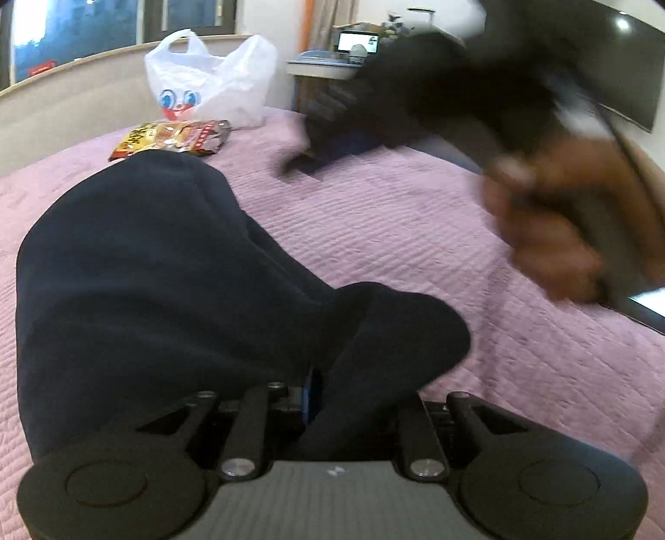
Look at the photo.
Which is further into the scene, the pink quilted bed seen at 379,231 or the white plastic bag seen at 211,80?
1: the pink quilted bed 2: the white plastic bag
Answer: 2
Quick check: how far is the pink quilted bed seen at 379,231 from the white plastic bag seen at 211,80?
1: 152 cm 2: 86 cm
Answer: 2
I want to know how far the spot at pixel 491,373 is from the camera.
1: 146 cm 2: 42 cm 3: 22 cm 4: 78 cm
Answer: 3
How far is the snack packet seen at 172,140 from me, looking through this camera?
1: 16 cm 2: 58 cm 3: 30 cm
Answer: 2
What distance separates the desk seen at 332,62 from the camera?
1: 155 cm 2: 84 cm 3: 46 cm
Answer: 1
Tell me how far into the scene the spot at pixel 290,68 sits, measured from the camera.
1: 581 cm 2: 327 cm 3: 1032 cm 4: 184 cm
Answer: 4
